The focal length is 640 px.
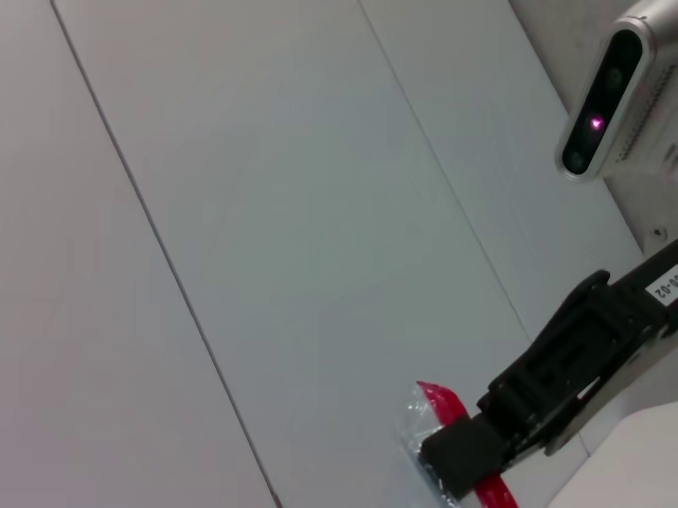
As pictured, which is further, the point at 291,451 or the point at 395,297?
the point at 395,297

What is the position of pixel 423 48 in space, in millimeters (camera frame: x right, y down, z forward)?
(99, -226, 702)

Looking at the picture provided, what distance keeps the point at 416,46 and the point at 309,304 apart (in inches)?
13.53

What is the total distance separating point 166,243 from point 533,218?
17.74 inches

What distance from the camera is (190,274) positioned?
44.8 centimetres

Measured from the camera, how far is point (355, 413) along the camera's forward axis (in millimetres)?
501

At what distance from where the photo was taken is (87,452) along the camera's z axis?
373mm

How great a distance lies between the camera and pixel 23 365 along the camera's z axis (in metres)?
0.367

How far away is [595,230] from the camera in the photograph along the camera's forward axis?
0.812 meters

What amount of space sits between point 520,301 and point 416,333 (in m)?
0.162

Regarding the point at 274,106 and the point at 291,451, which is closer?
the point at 291,451

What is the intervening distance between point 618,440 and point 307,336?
42.4cm

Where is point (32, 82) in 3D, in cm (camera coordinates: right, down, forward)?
(-19.2, -11.2, 41.8)

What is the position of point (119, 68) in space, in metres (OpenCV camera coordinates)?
(-0.150, -0.134, 0.461)

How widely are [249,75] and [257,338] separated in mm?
220

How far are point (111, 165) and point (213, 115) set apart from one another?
0.324 ft

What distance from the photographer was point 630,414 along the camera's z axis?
76.1 cm

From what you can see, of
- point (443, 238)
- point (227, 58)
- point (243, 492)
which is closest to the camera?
point (243, 492)

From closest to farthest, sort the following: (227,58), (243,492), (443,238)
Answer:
(243,492), (227,58), (443,238)

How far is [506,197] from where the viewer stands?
71.5 centimetres

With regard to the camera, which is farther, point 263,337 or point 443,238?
point 443,238

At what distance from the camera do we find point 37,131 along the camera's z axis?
41.1cm

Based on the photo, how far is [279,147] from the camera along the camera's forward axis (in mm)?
533
